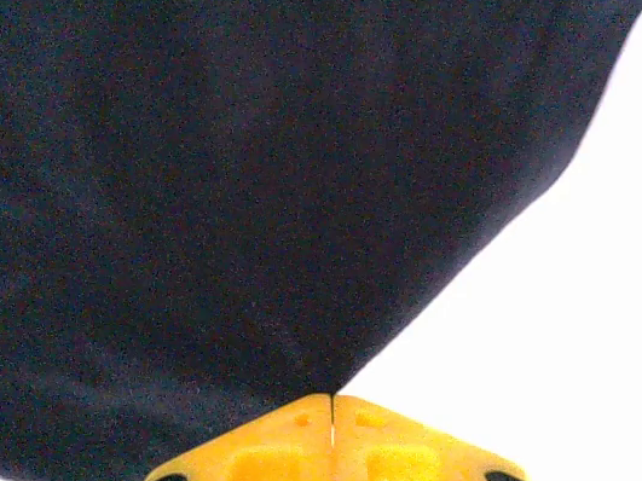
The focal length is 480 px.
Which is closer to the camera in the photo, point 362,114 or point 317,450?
point 317,450

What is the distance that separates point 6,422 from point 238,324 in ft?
0.22

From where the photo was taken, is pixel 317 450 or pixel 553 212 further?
pixel 553 212

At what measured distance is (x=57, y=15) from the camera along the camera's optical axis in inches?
4.40

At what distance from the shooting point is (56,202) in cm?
12.1

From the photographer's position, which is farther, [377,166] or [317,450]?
[377,166]

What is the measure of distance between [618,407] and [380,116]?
115 mm

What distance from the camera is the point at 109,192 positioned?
12.2 centimetres

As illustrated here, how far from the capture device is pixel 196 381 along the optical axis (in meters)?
0.13

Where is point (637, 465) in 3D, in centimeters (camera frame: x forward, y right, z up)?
(14.5, 10.0, -7.1)

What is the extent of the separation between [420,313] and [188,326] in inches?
2.49

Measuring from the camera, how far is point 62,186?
4.75 inches

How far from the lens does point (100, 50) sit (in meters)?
0.12

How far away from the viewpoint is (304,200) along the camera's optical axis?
12.4 cm

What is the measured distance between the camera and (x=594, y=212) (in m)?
0.13

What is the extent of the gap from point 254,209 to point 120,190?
0.04 m

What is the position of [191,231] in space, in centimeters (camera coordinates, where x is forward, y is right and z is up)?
(12.4, -3.4, 0.2)

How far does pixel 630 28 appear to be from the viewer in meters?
0.12

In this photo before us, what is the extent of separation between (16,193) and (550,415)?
16.1 centimetres

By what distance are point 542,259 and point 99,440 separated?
0.13m

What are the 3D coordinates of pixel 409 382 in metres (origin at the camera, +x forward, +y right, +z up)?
(0.136, 0.025, -0.041)
